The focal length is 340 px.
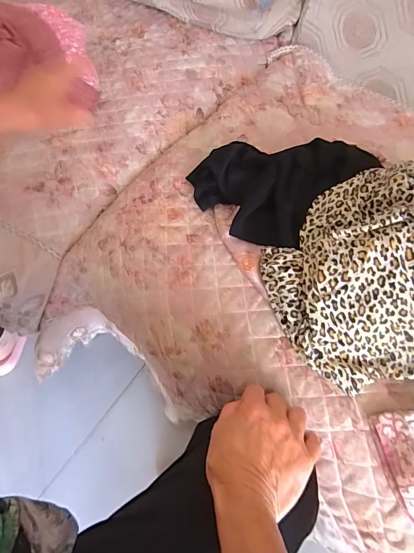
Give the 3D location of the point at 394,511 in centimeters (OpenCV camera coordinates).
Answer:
(19.6, 23.5, 43.2)

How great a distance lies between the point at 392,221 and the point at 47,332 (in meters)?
0.564

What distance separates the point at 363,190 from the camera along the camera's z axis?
454mm

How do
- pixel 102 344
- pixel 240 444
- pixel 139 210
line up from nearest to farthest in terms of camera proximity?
pixel 240 444 < pixel 139 210 < pixel 102 344

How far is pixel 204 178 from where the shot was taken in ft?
1.751

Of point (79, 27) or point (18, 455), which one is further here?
point (18, 455)

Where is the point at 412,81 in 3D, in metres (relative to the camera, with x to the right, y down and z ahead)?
(0.453, -0.438, 0.701)

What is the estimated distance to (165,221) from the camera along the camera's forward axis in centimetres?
52.5

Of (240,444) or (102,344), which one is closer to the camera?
(240,444)

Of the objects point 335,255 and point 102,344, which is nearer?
point 335,255

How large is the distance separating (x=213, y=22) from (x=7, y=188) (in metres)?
0.605

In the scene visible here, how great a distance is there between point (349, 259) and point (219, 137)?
34.6cm

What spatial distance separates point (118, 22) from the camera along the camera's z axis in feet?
2.423

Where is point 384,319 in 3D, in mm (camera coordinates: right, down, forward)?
(197, 38, 412)

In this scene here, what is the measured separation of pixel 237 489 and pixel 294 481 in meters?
0.058

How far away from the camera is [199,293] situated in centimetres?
47.9

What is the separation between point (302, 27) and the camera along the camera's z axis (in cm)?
73.0

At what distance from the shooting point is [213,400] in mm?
498

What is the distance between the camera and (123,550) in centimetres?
34.8

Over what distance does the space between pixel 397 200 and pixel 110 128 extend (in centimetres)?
49.3

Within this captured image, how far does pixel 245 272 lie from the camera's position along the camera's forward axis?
48.5 cm

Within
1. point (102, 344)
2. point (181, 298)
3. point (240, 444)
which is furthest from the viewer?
point (102, 344)

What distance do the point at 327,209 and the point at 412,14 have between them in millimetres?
548
